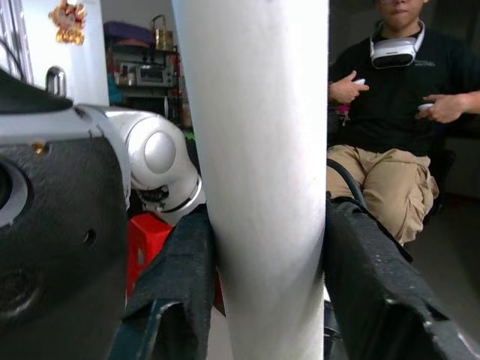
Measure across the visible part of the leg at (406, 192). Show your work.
Real span ≈ 22.3 cm
Endpoints: (377, 163), (426, 213)
Apparent span = √((426 − 377)² + (213 − 163)²) = 70 px
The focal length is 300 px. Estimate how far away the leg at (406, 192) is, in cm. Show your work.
Depth = focal length × real span / apparent span = 300 × 22.3 / 70 = 95.6 cm
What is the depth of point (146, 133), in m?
0.26
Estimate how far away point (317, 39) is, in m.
0.07
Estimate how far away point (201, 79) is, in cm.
6.6
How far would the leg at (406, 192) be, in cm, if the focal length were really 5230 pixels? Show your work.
Depth = focal length × real span / apparent span = 5230 × 22.3 / 70 = 1666.1 cm
